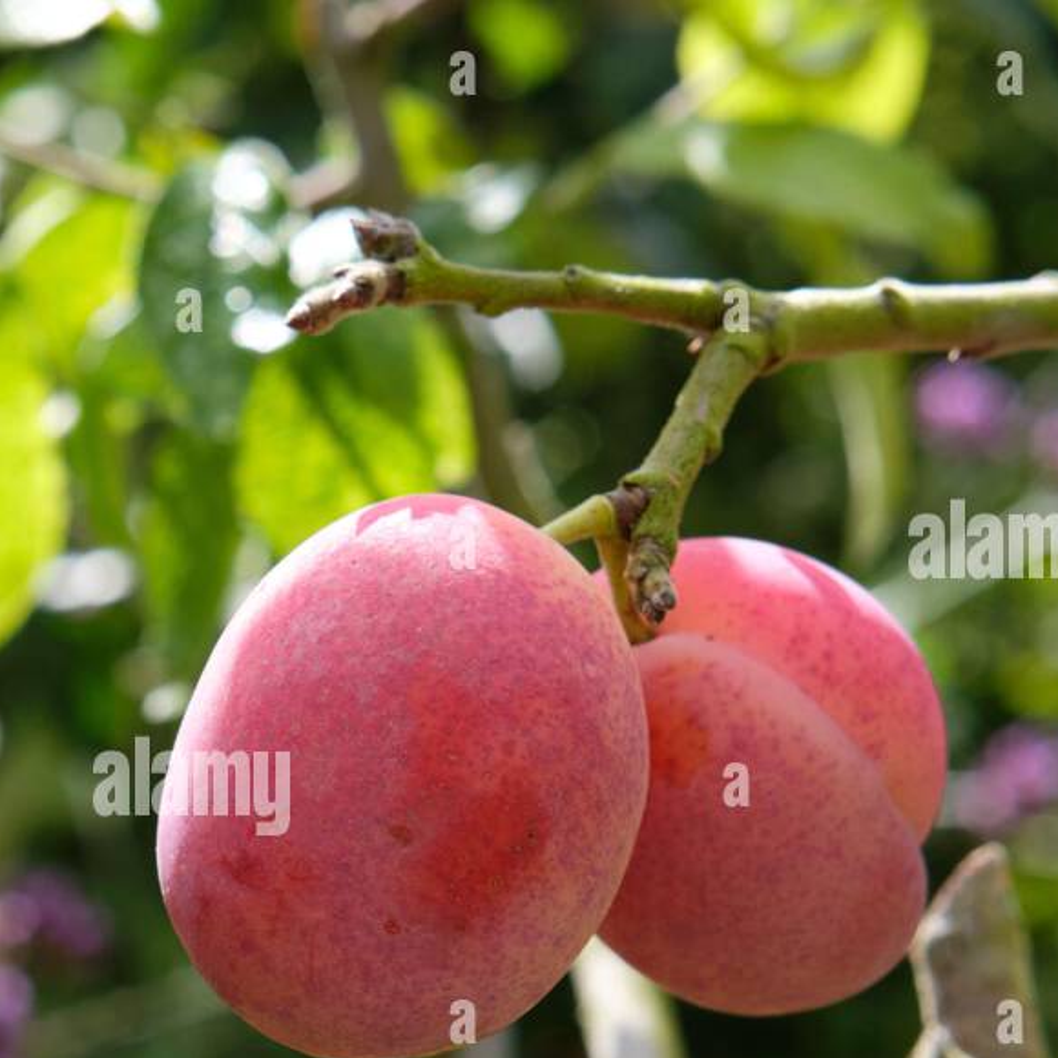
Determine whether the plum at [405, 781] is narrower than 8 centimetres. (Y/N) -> Y
